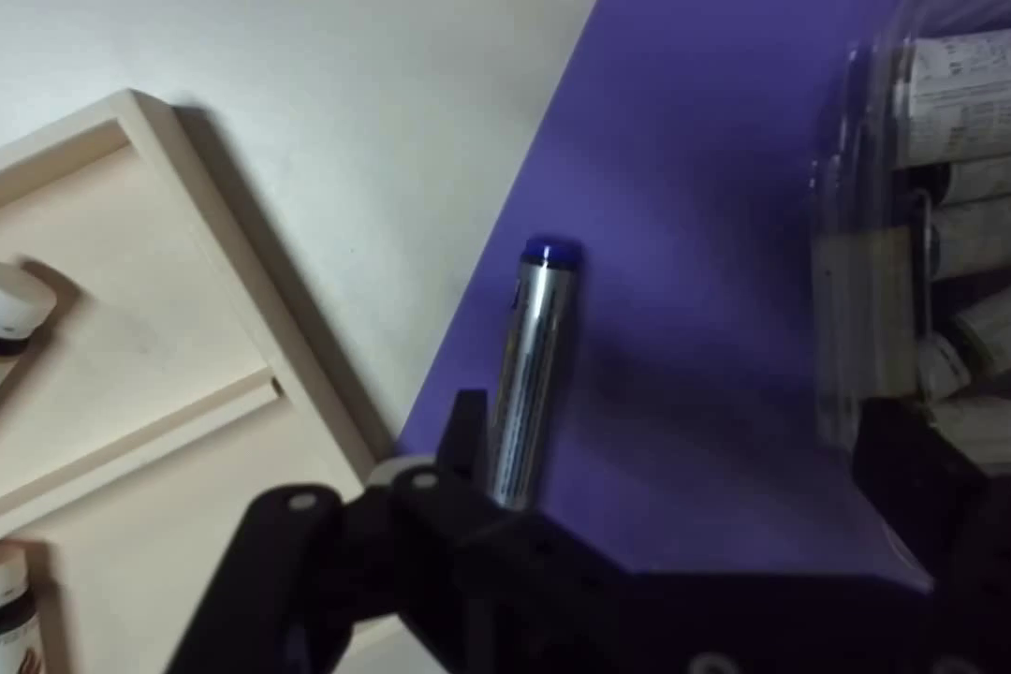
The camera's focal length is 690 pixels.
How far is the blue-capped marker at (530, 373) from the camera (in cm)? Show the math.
Real size ≈ 1.7 cm
Edge pixels: (502, 368), (553, 377)
Size in pixels = √((553 − 502)² + (377 − 368)²) = 52 px
Depth = focal length × real size / size in pixels = 690 × 1.7 / 52 = 22.6 cm
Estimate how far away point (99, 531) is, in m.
0.233
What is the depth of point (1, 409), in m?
0.222
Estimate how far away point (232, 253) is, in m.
0.204
